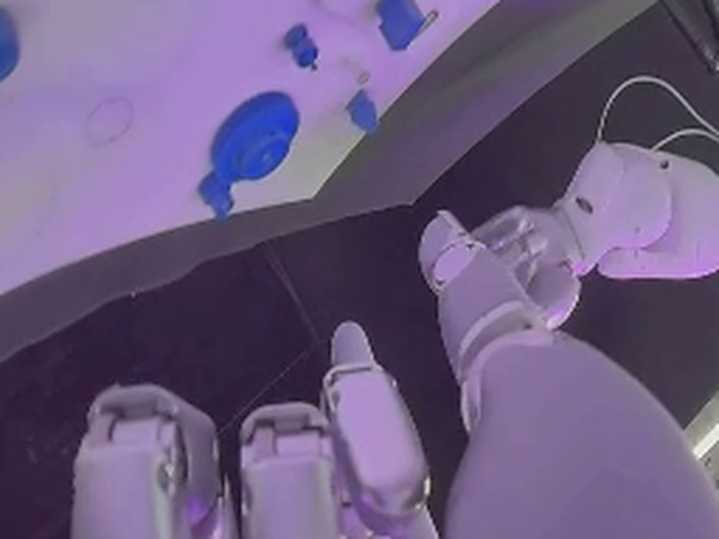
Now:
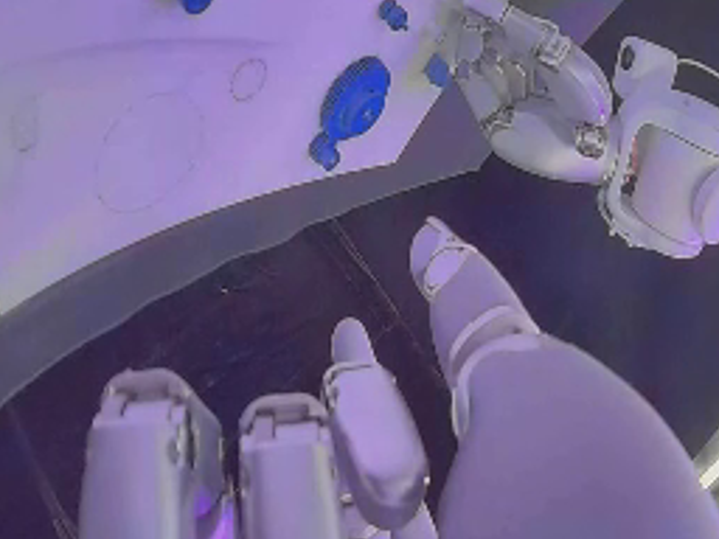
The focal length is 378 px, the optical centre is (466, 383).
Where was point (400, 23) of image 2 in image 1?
[308, 60]
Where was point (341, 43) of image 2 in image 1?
[233, 78]
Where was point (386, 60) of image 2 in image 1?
[294, 96]
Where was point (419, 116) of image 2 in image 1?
[339, 156]
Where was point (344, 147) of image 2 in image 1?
[239, 190]
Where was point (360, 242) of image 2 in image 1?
[283, 261]
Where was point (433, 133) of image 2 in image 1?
[358, 170]
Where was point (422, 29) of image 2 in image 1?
[342, 64]
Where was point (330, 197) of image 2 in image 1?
[231, 234]
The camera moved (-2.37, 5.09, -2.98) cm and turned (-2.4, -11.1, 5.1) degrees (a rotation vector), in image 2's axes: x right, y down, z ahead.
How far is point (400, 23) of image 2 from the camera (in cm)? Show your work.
Match in image 1: (308, 60)
Lens distortion: too large to triangulate
Depth by eye ≈ 20.9 cm
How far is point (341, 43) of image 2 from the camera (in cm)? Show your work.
Match in image 1: (233, 78)
Lens distortion: too large to triangulate
Depth by eye ≈ 20.6 cm
